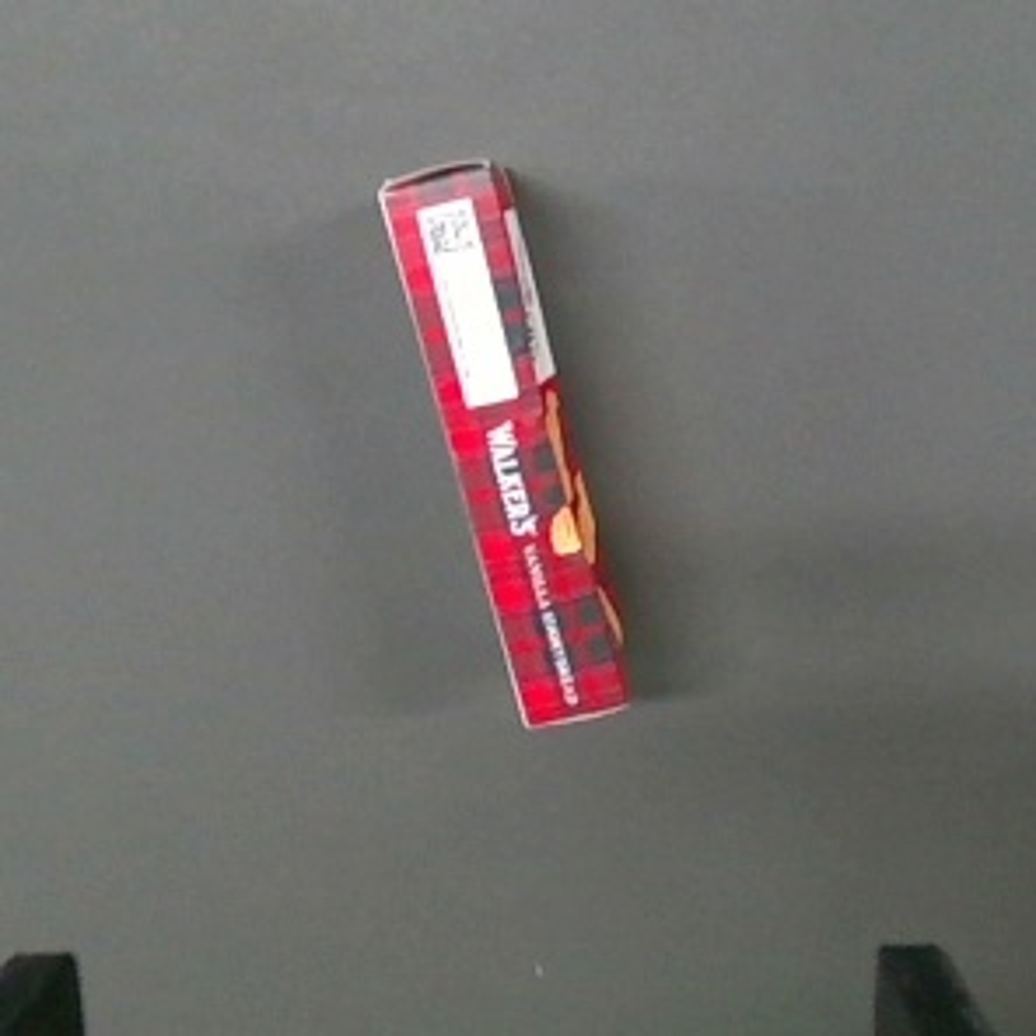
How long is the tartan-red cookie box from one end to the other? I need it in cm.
Roughly 21.4 cm.

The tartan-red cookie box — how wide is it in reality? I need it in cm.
Roughly 4.3 cm.

